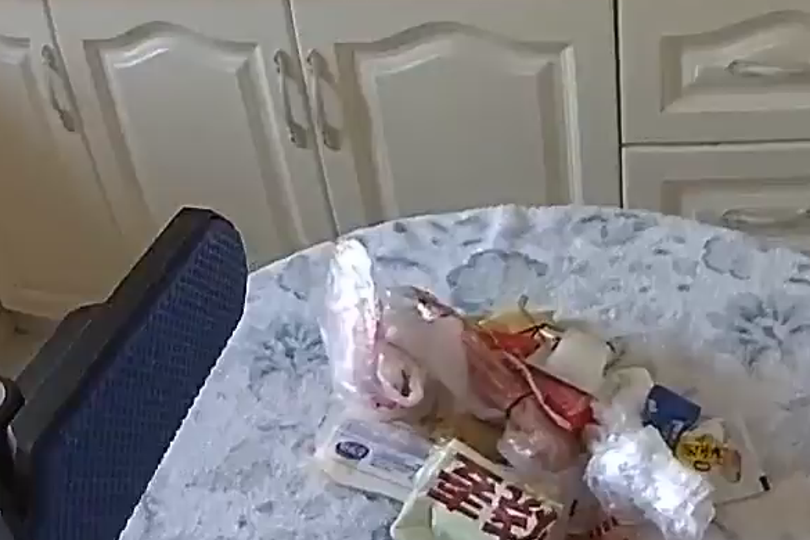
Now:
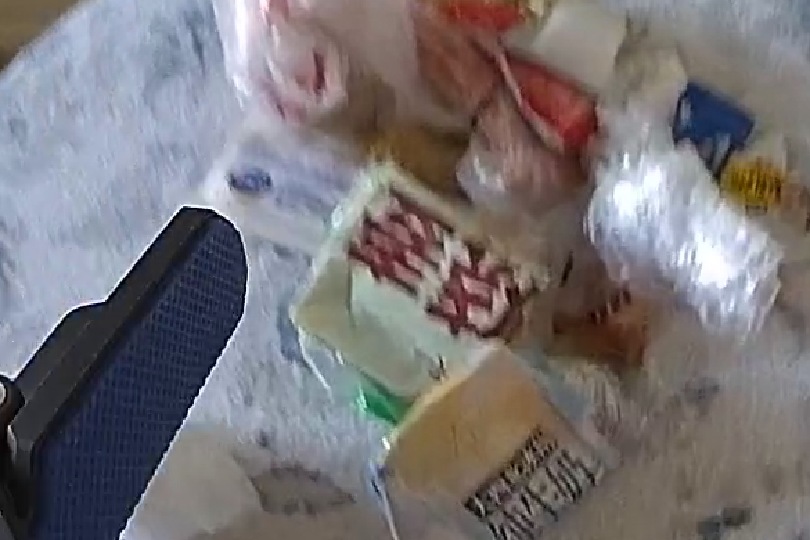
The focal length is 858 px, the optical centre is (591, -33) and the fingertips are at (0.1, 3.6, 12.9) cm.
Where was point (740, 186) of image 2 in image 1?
[689, 452]
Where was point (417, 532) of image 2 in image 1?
out of view
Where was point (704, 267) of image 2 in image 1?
[662, 498]
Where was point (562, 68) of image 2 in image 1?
[568, 377]
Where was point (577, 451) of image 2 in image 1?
out of view
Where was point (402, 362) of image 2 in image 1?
out of view
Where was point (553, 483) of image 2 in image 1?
out of view
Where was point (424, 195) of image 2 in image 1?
[479, 459]
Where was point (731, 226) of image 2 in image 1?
[679, 472]
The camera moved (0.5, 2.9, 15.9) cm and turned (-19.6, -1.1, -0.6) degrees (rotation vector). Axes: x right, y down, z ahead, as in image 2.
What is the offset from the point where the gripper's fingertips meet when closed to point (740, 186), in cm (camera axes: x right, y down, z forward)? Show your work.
Match in image 1: (689, 452)
Lens distortion: too large to triangulate
Depth by eye ~ 29.3 cm
Right of the camera ~ 5.2 cm
Down from the camera ~ 7.7 cm
From the fingertips = (right, down, depth) - fingertips = (5.2, 7.7, 29.3) - (0.1, 3.6, 12.9) = (5.1, 4.1, 16.4) cm
Would the fingertips close on that exact spot? no
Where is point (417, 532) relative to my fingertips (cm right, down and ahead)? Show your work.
Match in image 1: out of view, so can't triangulate
Depth by eye ~ 18.5 cm
Right of the camera ~ -4.5 cm
Down from the camera ~ 14.7 cm
From the fingertips = (right, down, depth) - fingertips = (-4.5, 14.7, 18.5) - (0.1, 3.6, 12.9) = (-4.6, 11.1, 5.6) cm
Would the fingertips close on that exact spot? no
